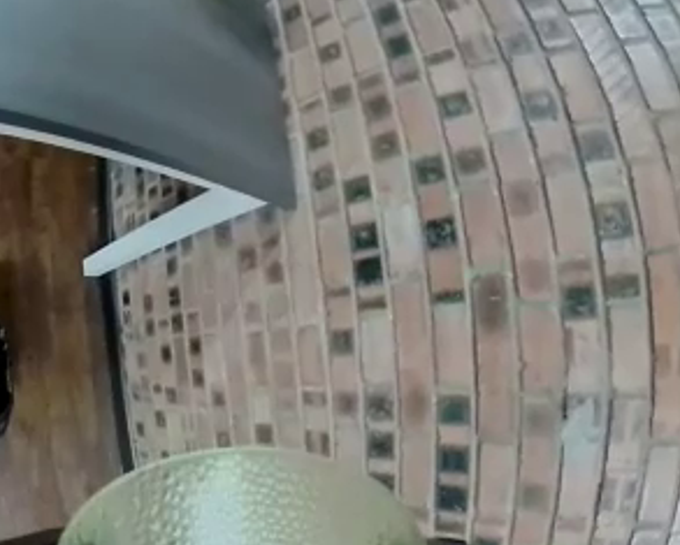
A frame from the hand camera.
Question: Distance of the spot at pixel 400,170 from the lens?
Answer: Around 58.7cm.

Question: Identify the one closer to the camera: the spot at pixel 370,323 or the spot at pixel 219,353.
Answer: The spot at pixel 370,323, it seems.

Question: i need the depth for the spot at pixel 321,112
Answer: Somewhere near 66.2cm.

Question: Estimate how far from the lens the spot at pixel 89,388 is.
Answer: Estimated at 83.8cm.

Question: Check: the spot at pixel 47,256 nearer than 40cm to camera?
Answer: no

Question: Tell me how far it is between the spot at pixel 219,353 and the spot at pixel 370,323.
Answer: I get 35.2cm.

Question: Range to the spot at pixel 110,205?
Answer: About 100.5cm.

